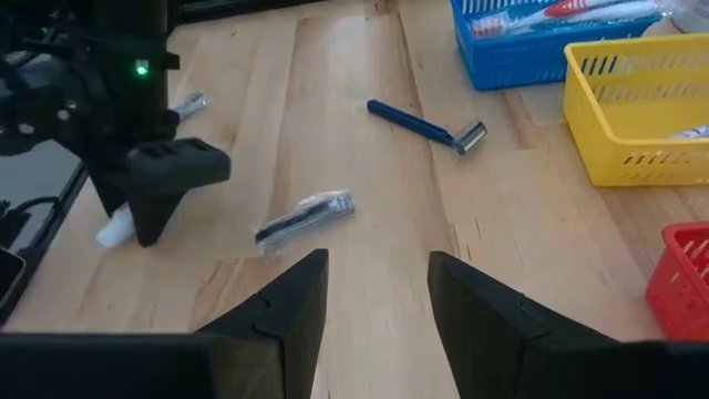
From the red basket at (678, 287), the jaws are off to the left as seen in the photo.
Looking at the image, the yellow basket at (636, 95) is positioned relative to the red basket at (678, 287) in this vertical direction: up.
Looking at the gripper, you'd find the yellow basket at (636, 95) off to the right in this shot.
